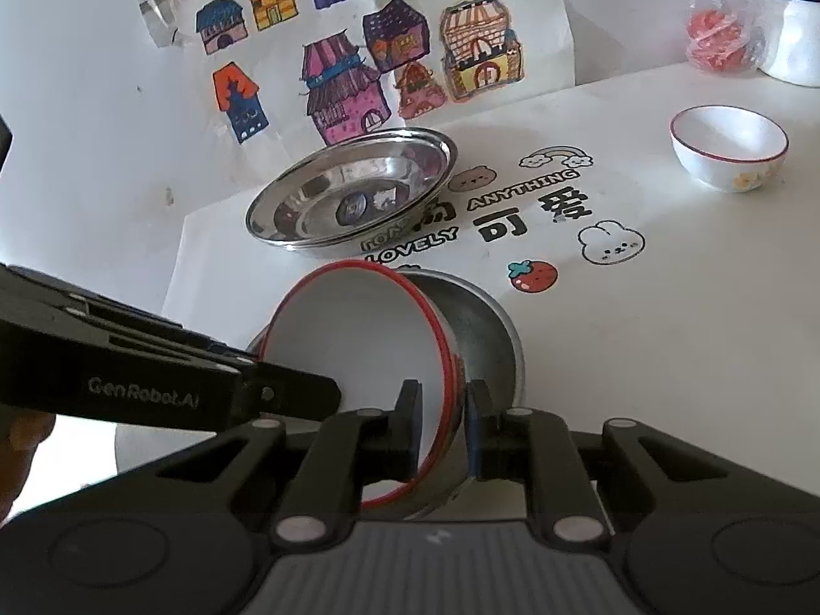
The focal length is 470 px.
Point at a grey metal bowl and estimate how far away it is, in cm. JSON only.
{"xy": [362, 192], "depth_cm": 38.6}
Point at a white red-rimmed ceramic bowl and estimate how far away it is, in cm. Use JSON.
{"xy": [355, 322], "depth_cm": 17.4}
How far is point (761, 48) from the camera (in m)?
0.39
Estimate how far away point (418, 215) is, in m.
0.33
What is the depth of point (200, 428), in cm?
11.8
